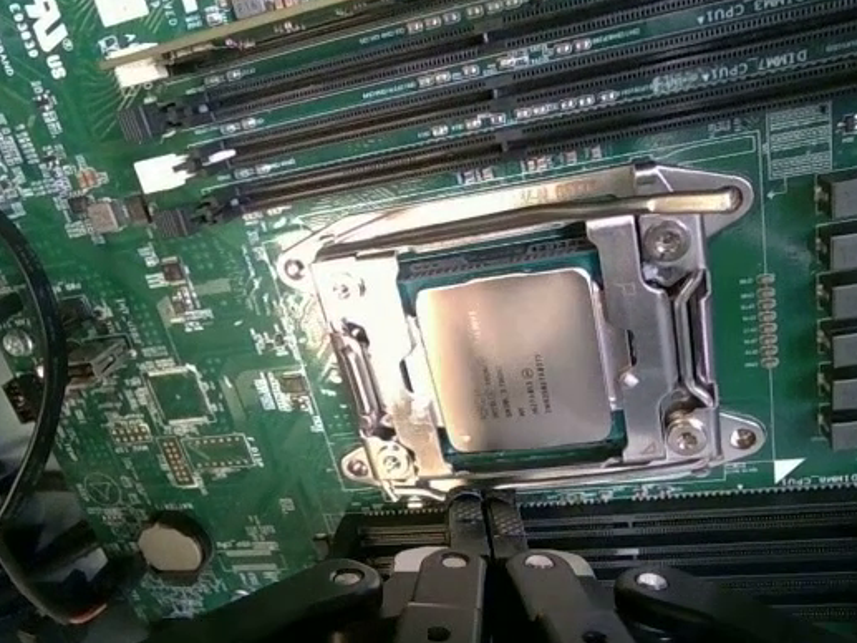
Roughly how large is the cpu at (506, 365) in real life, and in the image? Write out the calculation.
Actual span ≈ 3.9 cm
Edge pixels: (432, 376), (608, 351)
Span in the image = √((608 - 432)² + (376 - 351)²) = 178 px
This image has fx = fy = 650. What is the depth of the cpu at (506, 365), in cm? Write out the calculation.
Depth = focal length · actual span / span in the image = 650 · 3.9 / 178 = 14.2 cm
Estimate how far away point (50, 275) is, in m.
0.170
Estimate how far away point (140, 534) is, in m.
0.202
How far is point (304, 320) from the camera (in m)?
0.160
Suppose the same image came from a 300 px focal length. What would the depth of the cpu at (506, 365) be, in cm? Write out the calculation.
Depth = focal length · actual span / span in the image = 300 · 3.9 / 178 = 6.6 cm
